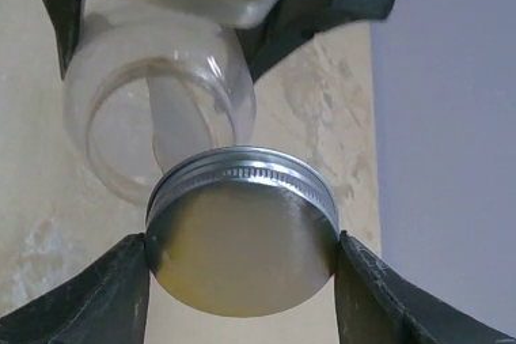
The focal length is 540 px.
Out of the bottle and the cap, the one further from the camera is the bottle.
To fit around the cap, the fingers should spread 5 centimetres.
The cap seen at column 241, row 244 and the bottle seen at column 141, row 123 sit about 6 centimetres from each other.
